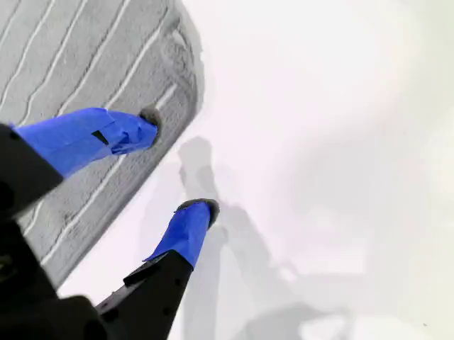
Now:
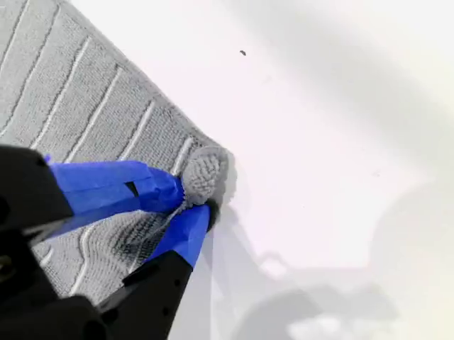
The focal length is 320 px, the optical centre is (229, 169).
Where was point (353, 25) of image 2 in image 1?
out of view
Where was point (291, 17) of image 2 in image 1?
out of view
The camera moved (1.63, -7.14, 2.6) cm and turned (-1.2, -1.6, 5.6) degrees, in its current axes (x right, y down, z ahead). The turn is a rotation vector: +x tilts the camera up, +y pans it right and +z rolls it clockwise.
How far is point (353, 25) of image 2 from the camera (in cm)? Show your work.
Match in image 1: out of view, so can't triangulate
Estimated depth ~ 12.0 cm
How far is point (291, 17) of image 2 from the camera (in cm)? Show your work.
Match in image 1: out of view, so can't triangulate
Estimated depth ~ 12.8 cm
